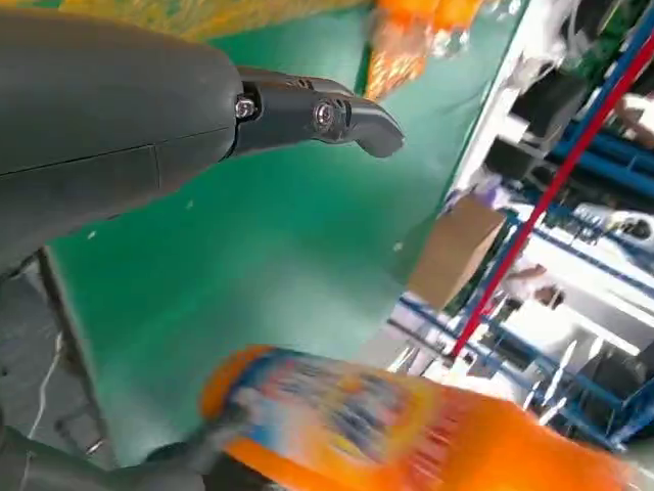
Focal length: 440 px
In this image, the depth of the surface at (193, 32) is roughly 0.276 metres.
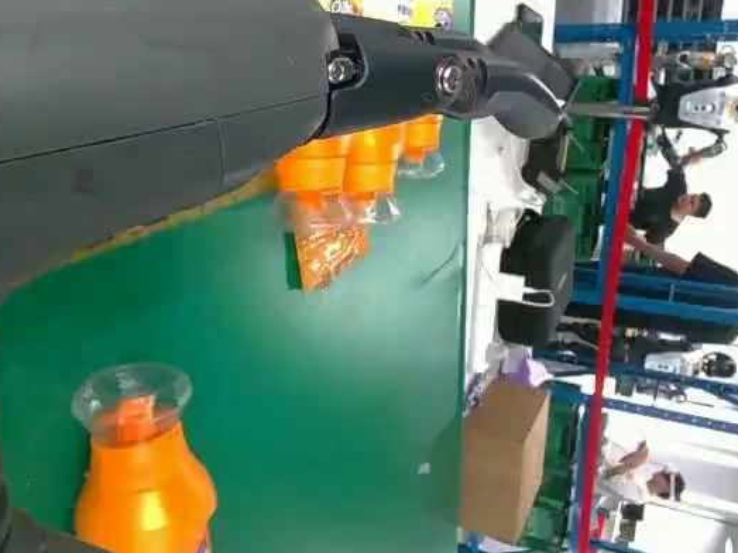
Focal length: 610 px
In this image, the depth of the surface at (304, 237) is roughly 0.536 metres.
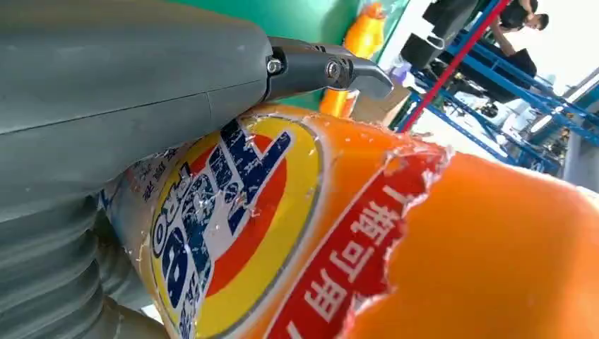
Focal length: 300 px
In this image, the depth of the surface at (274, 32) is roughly 0.432 metres.
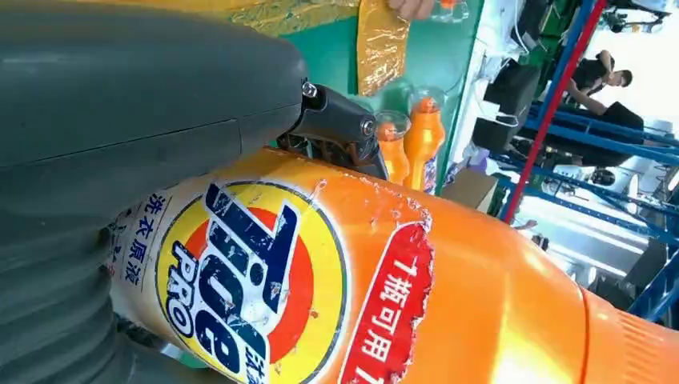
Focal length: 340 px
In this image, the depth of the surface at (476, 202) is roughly 0.968 metres.
